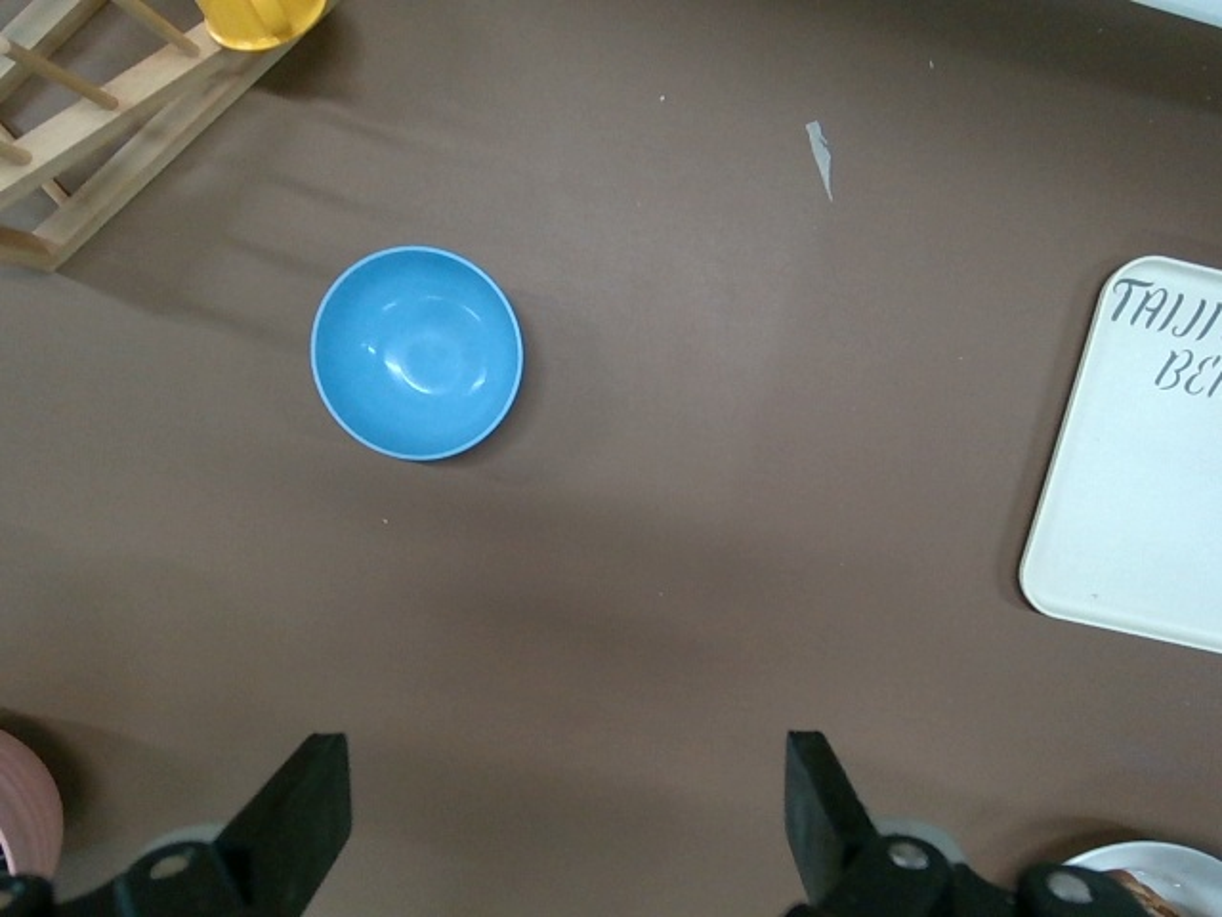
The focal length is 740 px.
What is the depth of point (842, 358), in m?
0.526
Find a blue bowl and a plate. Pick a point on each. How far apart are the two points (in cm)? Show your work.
Blue bowl: pixel (417, 339), depth ~ 50.5 cm
Plate: pixel (1180, 874), depth ~ 55.4 cm
Offset across the image ~ 68.5 cm
Depth offset = 55.4 - 50.5 = 4.9 cm
Straight-line distance = sqrt(offset across the image**2 + depth offset**2) = sqrt(68.5**2 + 4.9**2) = 68.7 cm
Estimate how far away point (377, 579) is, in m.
0.542
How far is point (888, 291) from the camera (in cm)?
52.1
